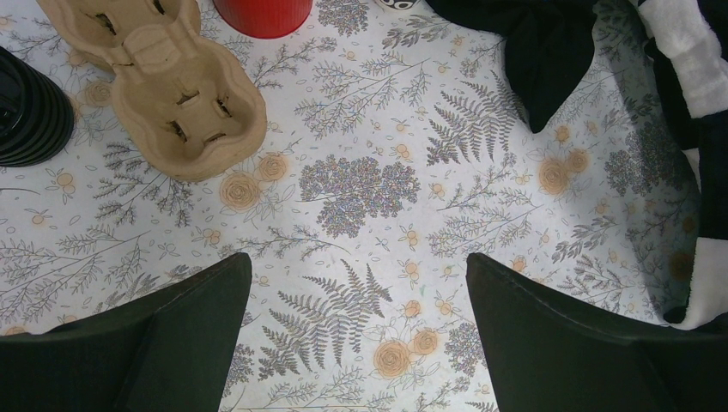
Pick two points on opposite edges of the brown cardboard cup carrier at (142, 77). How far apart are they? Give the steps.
Actual size ~ 8.9 cm
Opposite edges: (110, 100), (203, 36)
Apparent size = sqrt((203 - 110)**2 + (100 - 36)**2) = 113 px
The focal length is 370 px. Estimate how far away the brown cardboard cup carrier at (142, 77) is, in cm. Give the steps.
Depth = focal length * actual size / apparent size = 370 * 8.9 / 113 = 29.1 cm
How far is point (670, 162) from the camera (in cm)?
49.1
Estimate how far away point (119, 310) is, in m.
0.088
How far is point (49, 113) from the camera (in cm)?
29.6
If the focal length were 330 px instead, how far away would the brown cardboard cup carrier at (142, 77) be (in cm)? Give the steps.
Depth = focal length * actual size / apparent size = 330 * 8.9 / 113 = 26.0 cm
